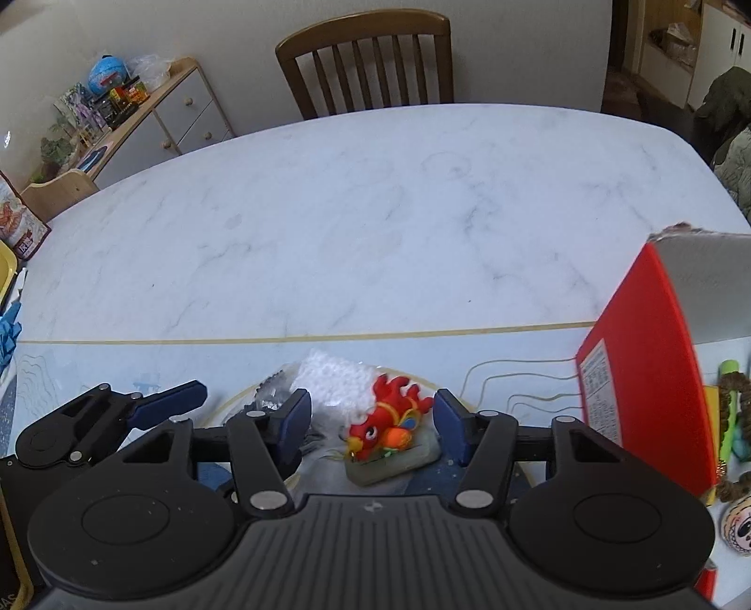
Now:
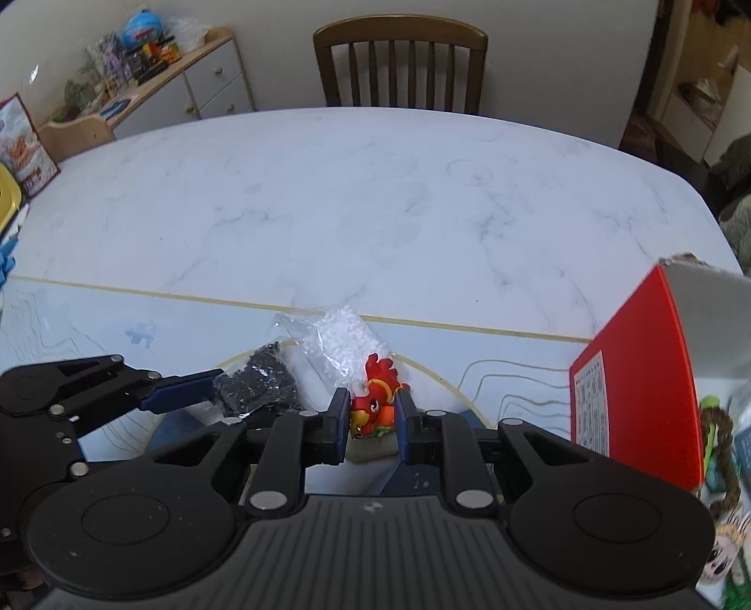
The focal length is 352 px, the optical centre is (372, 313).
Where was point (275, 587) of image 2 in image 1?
on the gripper
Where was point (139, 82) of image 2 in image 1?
[112, 128]
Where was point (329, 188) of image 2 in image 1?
[307, 207]
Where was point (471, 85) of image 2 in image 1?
[442, 72]
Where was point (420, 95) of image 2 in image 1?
[393, 91]
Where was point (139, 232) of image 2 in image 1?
[131, 281]
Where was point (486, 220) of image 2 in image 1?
[470, 213]
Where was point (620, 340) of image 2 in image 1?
[620, 327]
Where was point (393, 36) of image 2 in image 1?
[355, 36]
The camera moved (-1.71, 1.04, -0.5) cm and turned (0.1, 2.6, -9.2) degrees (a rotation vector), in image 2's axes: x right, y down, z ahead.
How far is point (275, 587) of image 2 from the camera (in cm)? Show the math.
Same point in image 1: it moves with the camera, so can't triangulate
Depth ≈ 3.6 cm
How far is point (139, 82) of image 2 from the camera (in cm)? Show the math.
Same point in image 1: (112, 128)
Lens distortion: too large to triangulate
Depth ≈ 59.5 cm
